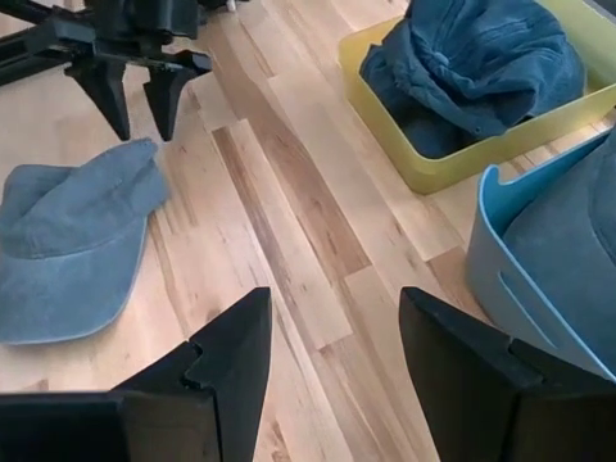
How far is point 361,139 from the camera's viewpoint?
464 millimetres

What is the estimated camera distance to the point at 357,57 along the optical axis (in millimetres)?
454

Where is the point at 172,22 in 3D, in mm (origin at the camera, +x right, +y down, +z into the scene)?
(-124, -191, 377)

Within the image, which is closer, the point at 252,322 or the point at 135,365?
the point at 252,322

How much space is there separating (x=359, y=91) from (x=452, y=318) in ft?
1.279

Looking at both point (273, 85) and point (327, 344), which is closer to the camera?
point (327, 344)

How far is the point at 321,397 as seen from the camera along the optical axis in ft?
1.113

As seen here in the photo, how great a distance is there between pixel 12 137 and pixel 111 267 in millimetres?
274

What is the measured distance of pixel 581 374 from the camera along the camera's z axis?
0.063m

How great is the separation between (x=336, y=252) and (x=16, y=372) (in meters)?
0.313

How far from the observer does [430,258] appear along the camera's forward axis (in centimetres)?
38.9

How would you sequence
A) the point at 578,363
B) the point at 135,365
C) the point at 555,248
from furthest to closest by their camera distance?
the point at 135,365
the point at 555,248
the point at 578,363

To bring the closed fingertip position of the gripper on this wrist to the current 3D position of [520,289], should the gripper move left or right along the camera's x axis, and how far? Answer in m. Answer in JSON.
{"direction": "right", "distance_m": 0.131}

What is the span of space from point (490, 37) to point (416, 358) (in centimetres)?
38.2

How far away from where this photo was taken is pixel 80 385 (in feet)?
1.181

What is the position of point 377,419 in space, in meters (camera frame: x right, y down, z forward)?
(0.055, 0.149, 0.328)

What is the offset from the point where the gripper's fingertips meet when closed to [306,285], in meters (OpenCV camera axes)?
(-0.011, 0.032, 0.278)

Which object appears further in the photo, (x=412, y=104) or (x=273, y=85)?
(x=273, y=85)

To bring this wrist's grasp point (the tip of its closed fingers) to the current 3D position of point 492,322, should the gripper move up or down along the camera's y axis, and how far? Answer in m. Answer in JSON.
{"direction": "down", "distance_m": 0.060}

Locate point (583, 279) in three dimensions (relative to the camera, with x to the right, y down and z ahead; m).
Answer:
(0.209, 0.037, 0.315)

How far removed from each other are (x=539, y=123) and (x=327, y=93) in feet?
0.765

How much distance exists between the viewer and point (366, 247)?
15.76 inches

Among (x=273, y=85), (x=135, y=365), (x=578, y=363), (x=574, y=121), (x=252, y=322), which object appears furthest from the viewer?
(x=273, y=85)

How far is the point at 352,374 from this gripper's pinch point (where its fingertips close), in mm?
259

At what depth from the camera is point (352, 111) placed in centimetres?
48.5

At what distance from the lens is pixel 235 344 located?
0.238ft

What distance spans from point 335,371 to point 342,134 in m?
0.257
